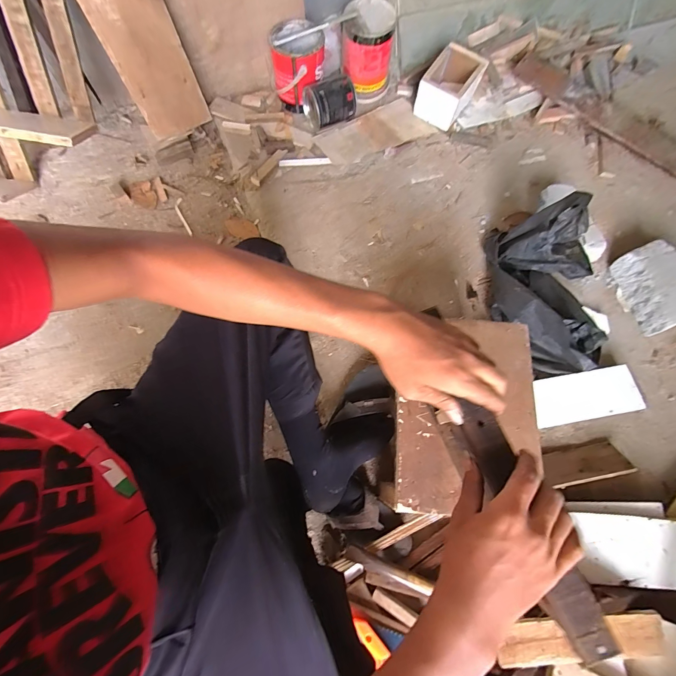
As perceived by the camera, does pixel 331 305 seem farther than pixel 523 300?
No

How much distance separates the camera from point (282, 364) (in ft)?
1.876

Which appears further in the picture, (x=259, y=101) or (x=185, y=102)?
(x=259, y=101)

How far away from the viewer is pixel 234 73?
3.307ft

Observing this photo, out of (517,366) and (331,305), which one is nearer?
(331,305)

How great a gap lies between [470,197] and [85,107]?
3.510 feet

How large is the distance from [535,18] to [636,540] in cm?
146.5

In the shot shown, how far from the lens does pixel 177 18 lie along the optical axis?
0.860 m

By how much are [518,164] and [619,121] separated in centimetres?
34.6

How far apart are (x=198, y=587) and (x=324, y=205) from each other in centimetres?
88.0

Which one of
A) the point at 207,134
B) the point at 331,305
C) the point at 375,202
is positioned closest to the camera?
the point at 331,305

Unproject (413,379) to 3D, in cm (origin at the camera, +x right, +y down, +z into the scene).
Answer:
(6.9, 4.0, 30.4)

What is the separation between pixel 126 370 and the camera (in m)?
0.789

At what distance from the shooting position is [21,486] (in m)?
0.225

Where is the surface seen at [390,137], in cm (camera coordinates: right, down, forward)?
(15.3, -58.9, 101.3)

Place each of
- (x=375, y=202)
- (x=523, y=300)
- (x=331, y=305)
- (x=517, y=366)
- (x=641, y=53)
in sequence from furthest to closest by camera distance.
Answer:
1. (x=641, y=53)
2. (x=375, y=202)
3. (x=523, y=300)
4. (x=517, y=366)
5. (x=331, y=305)

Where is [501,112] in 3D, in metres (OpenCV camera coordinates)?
(0.504, -0.693, 1.078)

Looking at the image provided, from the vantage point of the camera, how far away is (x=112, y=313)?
2.719ft

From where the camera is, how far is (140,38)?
0.830m

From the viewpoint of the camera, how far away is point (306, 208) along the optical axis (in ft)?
3.065

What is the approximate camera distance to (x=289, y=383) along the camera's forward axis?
57.3 centimetres

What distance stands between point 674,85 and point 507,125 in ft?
1.979

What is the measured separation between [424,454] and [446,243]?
605mm
